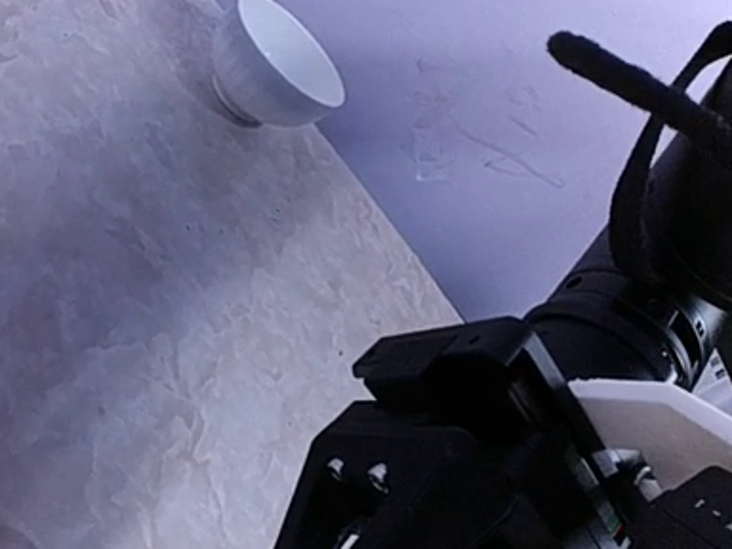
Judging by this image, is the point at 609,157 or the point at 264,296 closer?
the point at 264,296

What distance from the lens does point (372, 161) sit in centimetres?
72.1

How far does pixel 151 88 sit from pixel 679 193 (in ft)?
1.207

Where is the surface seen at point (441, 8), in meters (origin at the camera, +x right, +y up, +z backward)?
(0.078, 0.265, -0.637)

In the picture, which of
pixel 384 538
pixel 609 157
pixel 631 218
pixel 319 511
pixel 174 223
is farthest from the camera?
pixel 609 157

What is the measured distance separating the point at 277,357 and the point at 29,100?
209 mm

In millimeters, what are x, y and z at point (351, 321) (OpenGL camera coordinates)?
(-10, -34, -493)

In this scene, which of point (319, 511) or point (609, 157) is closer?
point (319, 511)

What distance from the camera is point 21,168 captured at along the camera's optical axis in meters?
0.304

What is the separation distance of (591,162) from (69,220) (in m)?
0.525

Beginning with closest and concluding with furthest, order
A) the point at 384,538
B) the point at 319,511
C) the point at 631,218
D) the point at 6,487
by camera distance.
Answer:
1. the point at 384,538
2. the point at 319,511
3. the point at 631,218
4. the point at 6,487

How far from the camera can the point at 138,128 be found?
1.310 feet

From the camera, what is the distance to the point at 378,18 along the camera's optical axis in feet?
2.150

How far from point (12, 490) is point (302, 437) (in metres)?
0.187

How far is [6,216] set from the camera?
0.283 metres

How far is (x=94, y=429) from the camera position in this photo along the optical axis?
26.7 cm

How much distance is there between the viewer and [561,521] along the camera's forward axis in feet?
0.460

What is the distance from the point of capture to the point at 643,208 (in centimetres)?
18.2

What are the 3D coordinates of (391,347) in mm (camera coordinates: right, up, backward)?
(7, -19, -179)

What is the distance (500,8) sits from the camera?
0.622m

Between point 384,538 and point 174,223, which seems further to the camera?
point 174,223

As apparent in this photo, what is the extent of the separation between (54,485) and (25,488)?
0.043 feet

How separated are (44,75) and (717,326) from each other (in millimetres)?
363
